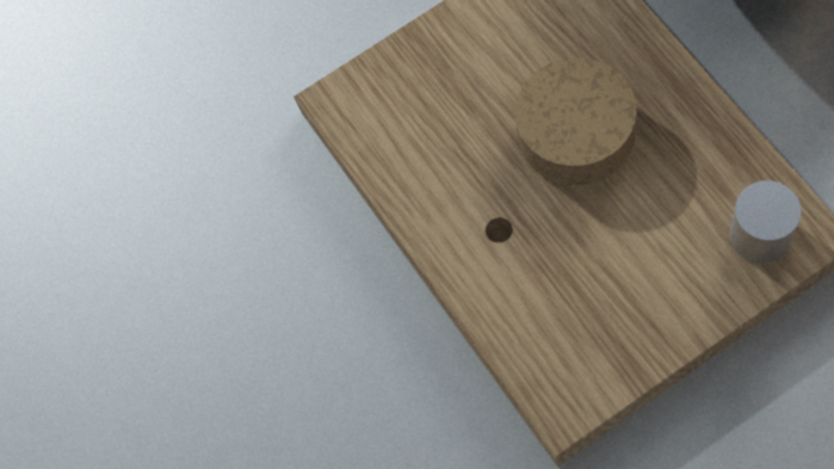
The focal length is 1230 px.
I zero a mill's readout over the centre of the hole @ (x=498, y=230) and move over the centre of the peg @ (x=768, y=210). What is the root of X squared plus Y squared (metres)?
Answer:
Around 0.087 m.
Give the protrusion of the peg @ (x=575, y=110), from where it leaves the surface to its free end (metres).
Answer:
Around 0.015 m.
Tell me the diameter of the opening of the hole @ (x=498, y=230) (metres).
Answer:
Around 0.009 m.
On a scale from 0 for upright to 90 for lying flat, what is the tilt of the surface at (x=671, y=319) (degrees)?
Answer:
Around 90°.
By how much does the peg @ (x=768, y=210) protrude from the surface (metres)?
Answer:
Around 0.020 m.
